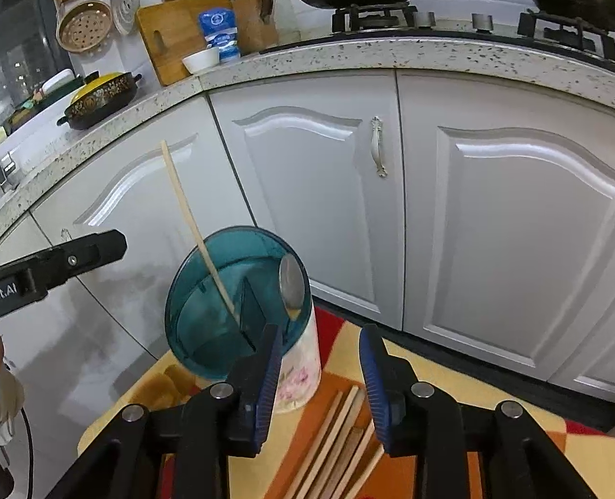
**Question:** Quick one: the point at (212,417) or the point at (121,163), which is farther out from the camera? Tell me briefly.
**Answer:** The point at (121,163), I'd say.

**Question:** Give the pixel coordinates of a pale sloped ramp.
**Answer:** I can't see the pale sloped ramp here.

**Question:** Between the metal spoon seen at (291,285) and the point at (371,353), what's the distance? Answer in a sentence.
**Answer:** That's roughly 9.9 cm.

